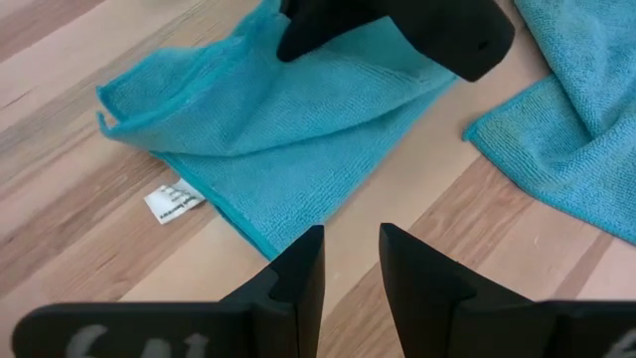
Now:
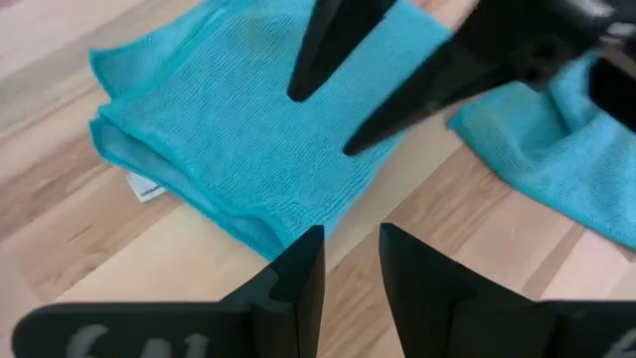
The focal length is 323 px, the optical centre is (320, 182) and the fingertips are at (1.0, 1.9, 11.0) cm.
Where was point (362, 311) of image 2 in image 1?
[384, 330]
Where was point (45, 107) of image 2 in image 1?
[66, 142]
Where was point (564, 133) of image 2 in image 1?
[586, 139]
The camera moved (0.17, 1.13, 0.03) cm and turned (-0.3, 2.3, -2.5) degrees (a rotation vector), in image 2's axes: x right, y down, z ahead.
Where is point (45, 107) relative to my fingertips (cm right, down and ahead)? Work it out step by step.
In image 1: (66, 142)
Lens distortion: small
With the camera's turn undone = (66, 142) rotated by (0.3, -2.3, 2.5) degrees = (46, 127)
Disparity in y = 127 - 107 = 20 px
Pixels from centre = 127 - 182 = -55 px
Depth = (focal length * move down - pixels from centre * move ahead) / disparity = (323 * 1.13 - (-55) * 0.03) / 20 = (364.99 - (-1.65)) / 20 = 366.64 / 20 = 18.3 cm
Right of the camera ≈ -15.8 cm
Down from the camera ≈ -4.3 cm
Offset = (right, down, depth) - fingertips = (-15.8, -4.3, 18.3) - (1.0, 1.9, 11.0) = (-16.8, -6.2, 7.3) cm
Between the fingers? no
